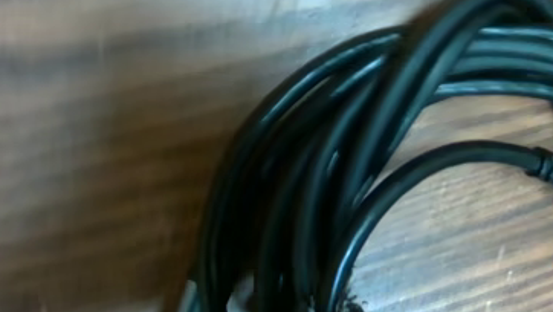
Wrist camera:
How far into the scene is the surface at [307, 83], counting from the camera?
about 4.1 inches
Say the depth of the surface at [176, 221].
about 4.3 inches
Range to the surface at [71, 164]?
about 4.2 inches
Find the real distance, not the image one, between the surface at [460, 253] and the surface at [232, 231].
about 2.2 inches
depth of the surface at [533, 233]
about 4.7 inches
please estimate depth for the surface at [460, 253]
about 4.6 inches
